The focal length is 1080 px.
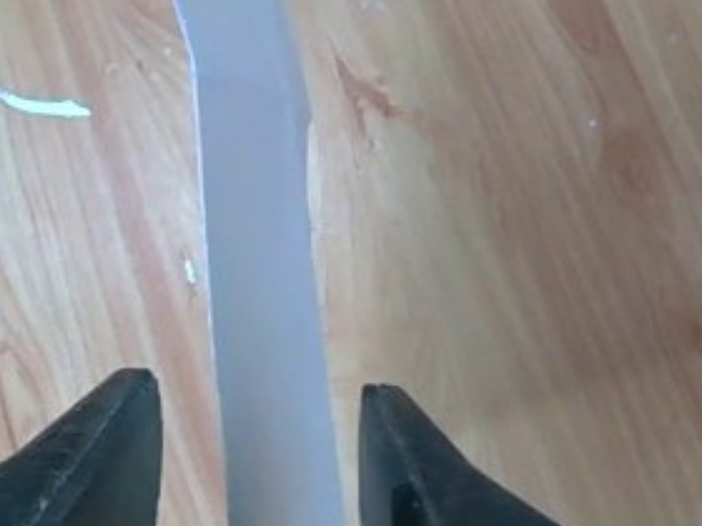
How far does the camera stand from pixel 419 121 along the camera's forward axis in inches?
11.96

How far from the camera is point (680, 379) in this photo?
285mm

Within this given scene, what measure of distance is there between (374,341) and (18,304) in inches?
4.28

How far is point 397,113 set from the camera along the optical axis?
30.5cm

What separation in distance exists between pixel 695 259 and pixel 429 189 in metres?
0.073

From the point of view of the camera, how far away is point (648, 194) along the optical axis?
291 millimetres

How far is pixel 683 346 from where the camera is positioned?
0.938 ft

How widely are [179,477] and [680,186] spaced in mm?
160

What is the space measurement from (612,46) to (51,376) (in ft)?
0.610

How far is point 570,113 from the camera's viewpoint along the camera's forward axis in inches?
11.68

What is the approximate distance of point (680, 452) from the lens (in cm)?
28.3

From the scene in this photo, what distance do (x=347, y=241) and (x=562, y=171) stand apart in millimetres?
62

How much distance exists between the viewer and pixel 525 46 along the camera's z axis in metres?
0.301

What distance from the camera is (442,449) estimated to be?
0.114 m

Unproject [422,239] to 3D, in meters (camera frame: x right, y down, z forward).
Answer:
(0.019, -0.007, 0.300)

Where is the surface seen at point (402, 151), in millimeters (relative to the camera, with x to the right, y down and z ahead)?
(14, -31, 304)

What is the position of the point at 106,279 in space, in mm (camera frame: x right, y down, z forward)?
(-73, 5, 316)
